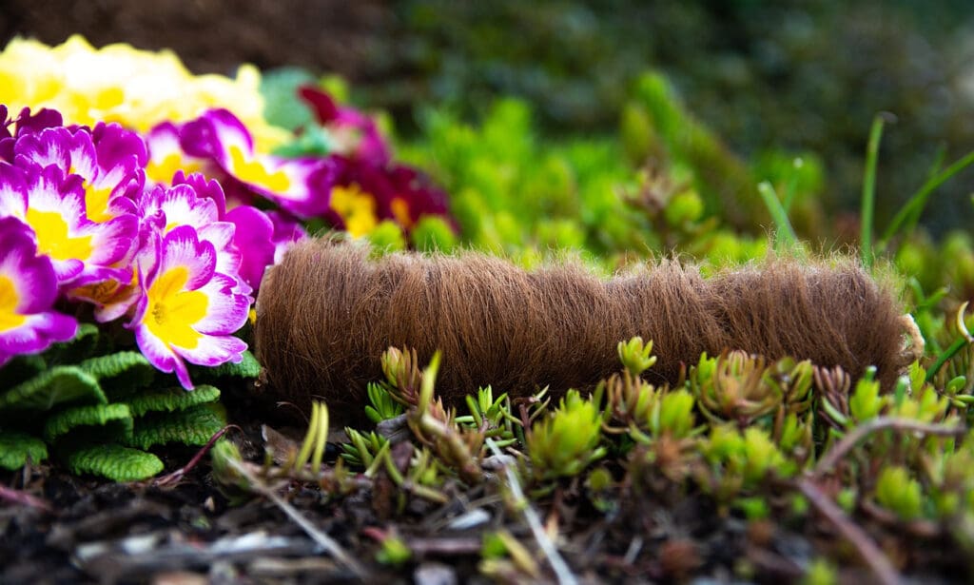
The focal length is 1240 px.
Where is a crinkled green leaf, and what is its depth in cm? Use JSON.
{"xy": [113, 462], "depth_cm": 27.1}
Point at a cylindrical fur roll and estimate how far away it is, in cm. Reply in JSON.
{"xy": [552, 319], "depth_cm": 29.6}
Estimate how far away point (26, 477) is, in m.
0.26
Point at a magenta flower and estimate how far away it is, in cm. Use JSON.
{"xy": [189, 307], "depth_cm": 28.1}
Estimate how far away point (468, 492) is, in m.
0.26
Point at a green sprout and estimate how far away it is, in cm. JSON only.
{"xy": [566, 438], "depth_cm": 25.2}
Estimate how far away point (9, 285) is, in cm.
25.7
